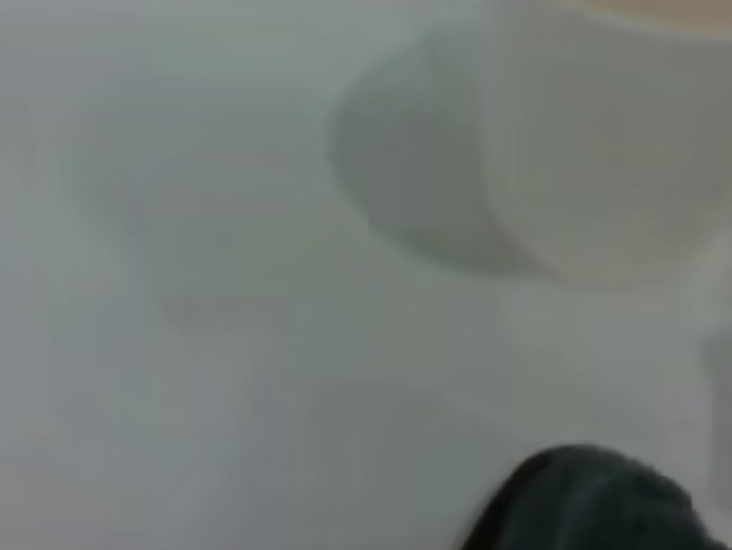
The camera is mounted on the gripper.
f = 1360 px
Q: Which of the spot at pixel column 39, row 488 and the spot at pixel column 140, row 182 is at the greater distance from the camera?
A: The spot at pixel column 140, row 182
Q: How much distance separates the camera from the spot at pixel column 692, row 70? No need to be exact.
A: 23 centimeters
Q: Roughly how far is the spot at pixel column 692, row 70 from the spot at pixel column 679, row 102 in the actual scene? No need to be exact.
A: 1 centimeter
